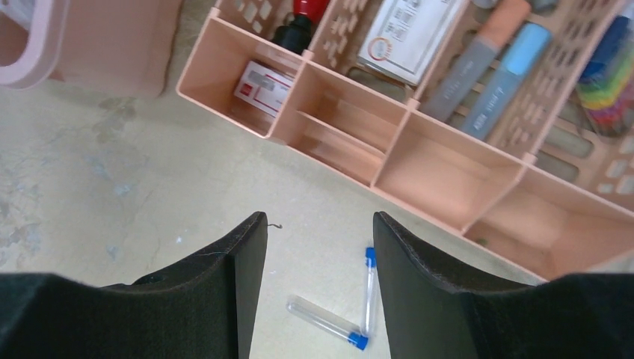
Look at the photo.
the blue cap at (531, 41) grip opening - 0.9 inches.
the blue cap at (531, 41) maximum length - 1.7 inches.
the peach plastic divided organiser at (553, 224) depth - 10.9 inches.
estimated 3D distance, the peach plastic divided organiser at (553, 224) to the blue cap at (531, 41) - 6.0 inches.
